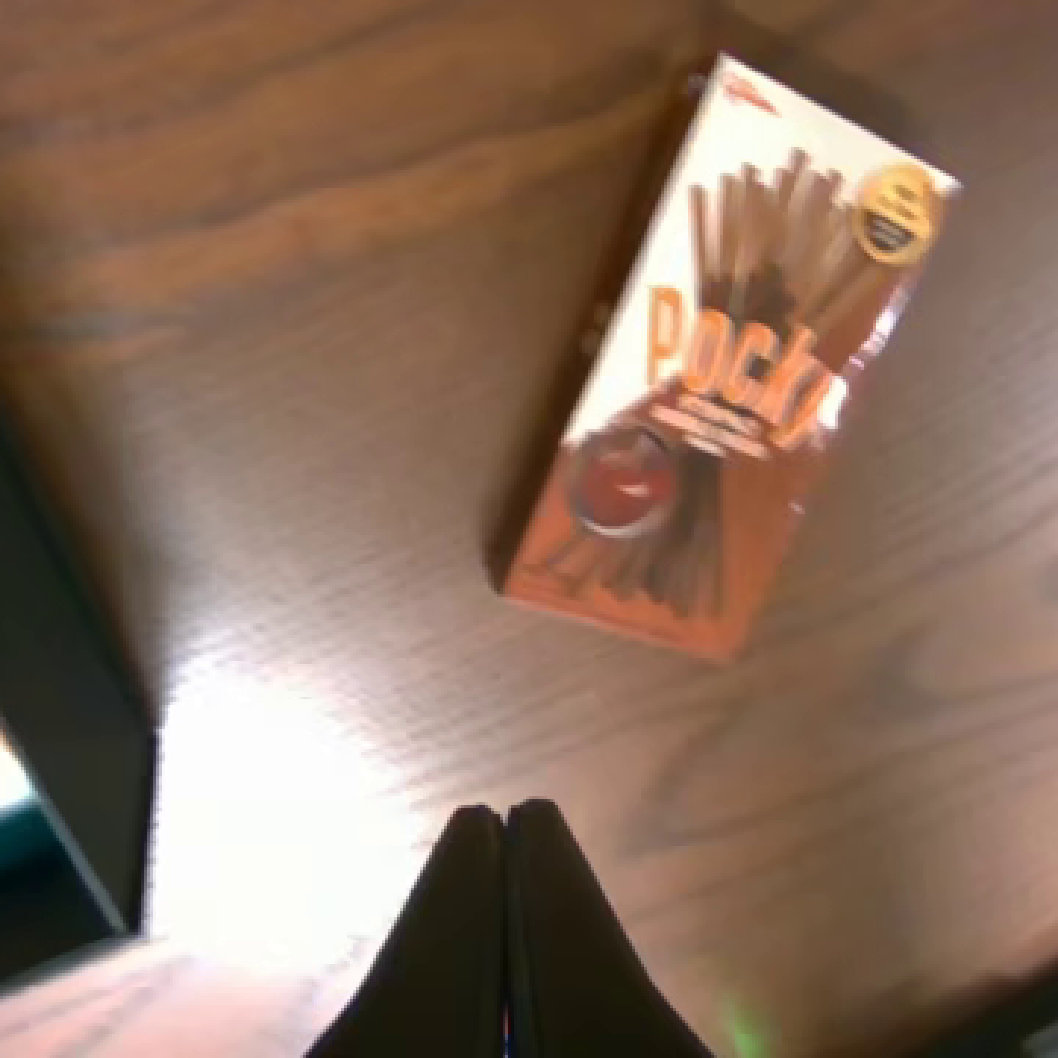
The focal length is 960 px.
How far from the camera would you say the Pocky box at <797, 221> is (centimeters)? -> Roughly 24.3 centimeters.
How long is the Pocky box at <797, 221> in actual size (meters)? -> It's 0.145 meters long.
